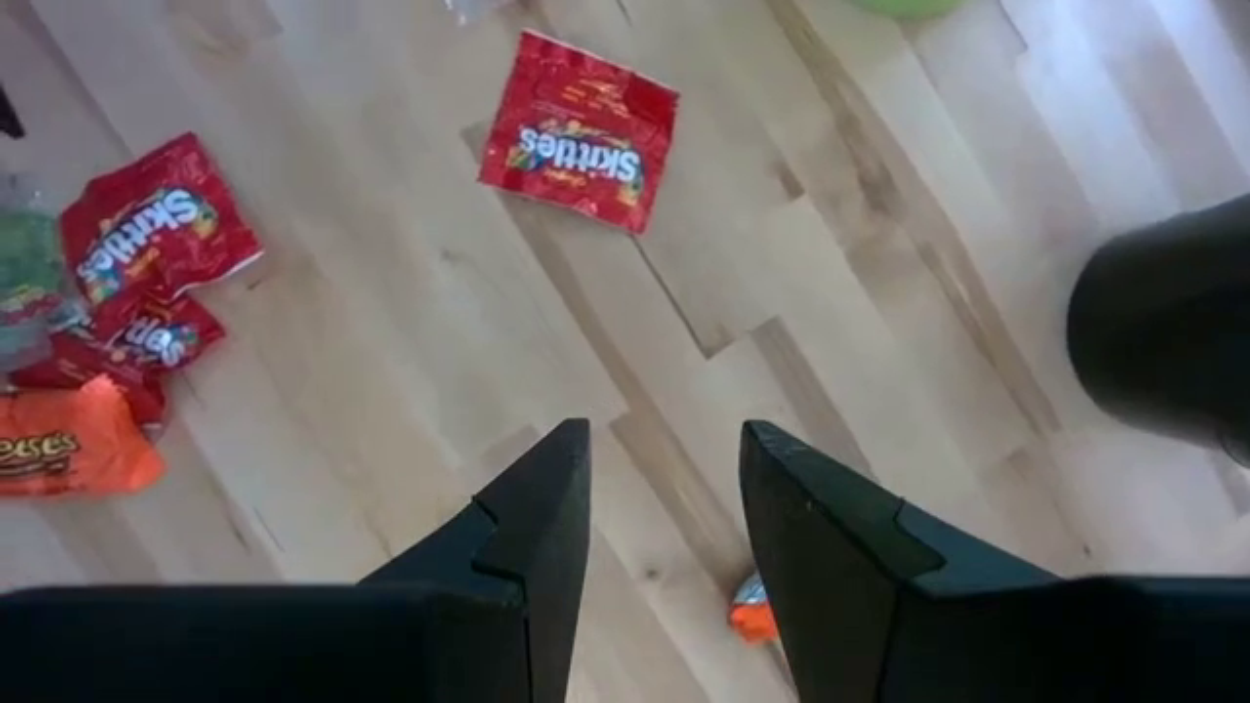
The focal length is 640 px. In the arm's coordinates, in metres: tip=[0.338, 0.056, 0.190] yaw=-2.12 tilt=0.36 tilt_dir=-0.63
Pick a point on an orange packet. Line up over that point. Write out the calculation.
Orange packet: at (75, 448)
Where the gripper would land: (631, 387)
Offset right in the image: about -0.236 m
Offset up in the image: about -0.025 m
Image right, in the arm's axes = (cos(yaw), sin(yaw)) = (cos(-2.12), sin(-2.12)) = (-0.522, -0.853)
Image up, in the arm's axes = (-sin(yaw), cos(yaw)) = (0.853, -0.522)
Move = offset right * image right + offset up * image up = -0.236 * (-0.522, -0.853) + (-0.025) * (0.853, -0.522) = (0.102, 0.214) m
New position = tip + move = (0.338, 0.056) + (0.102, 0.214) = (0.440, 0.270) m
Length of the move = sqrt(0.102^2 + 0.214^2) = 0.237 m
Lined up before moving (within 0.02 m)? 0.237 >= 0.02, so no
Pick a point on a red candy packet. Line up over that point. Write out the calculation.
Red candy packet: at (579, 139)
Where the gripper would land: (631, 387)
Offset right in the image: about -0.026 m
Offset up in the image: about 0.117 m
Image right, in the arm's axes = (cos(yaw), sin(yaw)) = (cos(-2.12), sin(-2.12)) = (-0.522, -0.853)
Image up, in the arm's axes = (-sin(yaw), cos(yaw)) = (0.853, -0.522)
Move = offset right * image right + offset up * image up = -0.026 * (-0.522, -0.853) + 0.117 * (0.853, -0.522) = (0.113, -0.039) m
New position = tip + move = (0.338, 0.056) + (0.113, -0.039) = (0.451, 0.017) m
Length of the move = sqrt(0.113^2 + (-0.039)^2) = 0.120 m
Lined up before moving (within 0.02 m)? 0.120 >= 0.02, so no
